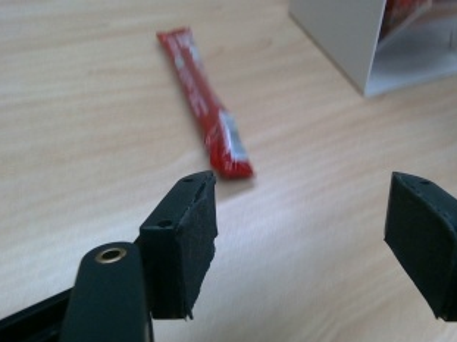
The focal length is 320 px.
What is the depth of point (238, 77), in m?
0.235
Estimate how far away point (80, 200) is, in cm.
16.1
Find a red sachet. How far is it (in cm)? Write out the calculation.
Location: (203, 103)
Opposite edges: (191, 111), (218, 99)
Apparent size = sqrt((218 - 191)^2 + (111 - 99)^2) = 30 px
Actual size ≈ 1.8 cm
Depth = focal length * actual size / apparent size = 320 * 1.8 / 30 = 19.2 cm
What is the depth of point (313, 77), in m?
0.245
